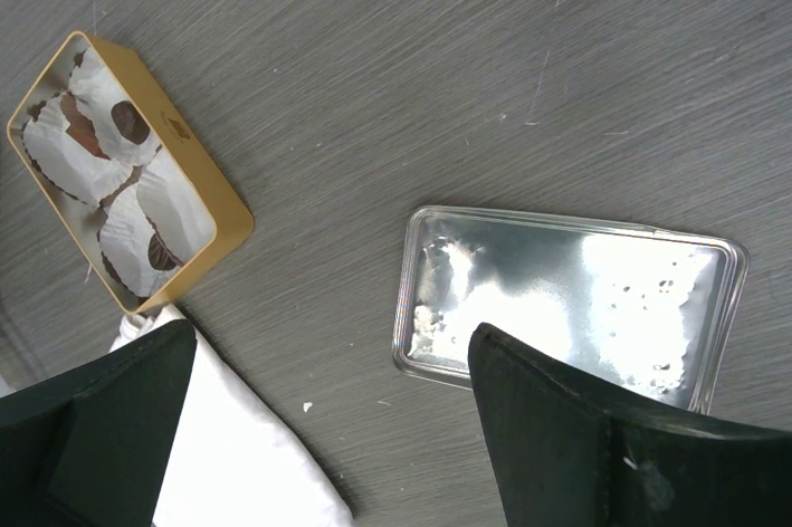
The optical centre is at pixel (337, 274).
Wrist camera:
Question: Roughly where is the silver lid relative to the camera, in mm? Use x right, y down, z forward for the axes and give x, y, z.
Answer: (145, 11, 310)

